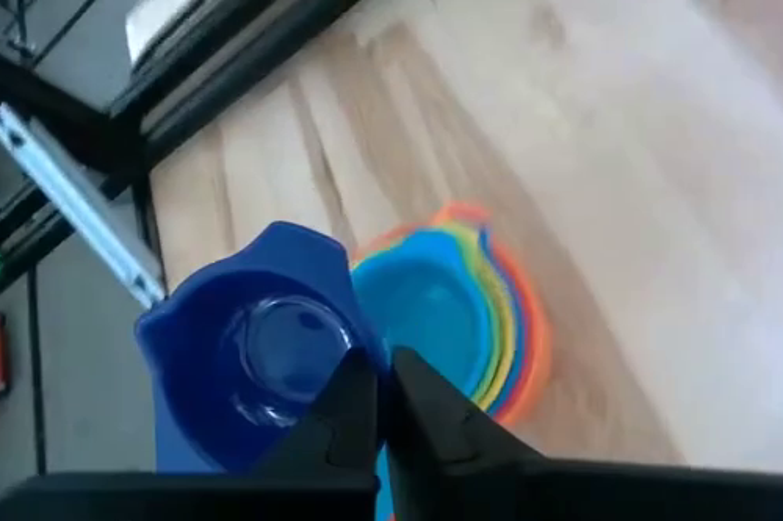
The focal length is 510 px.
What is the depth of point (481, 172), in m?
0.243
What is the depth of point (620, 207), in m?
0.206
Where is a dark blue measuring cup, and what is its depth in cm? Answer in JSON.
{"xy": [246, 338], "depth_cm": 12.3}
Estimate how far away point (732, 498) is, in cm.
3.4
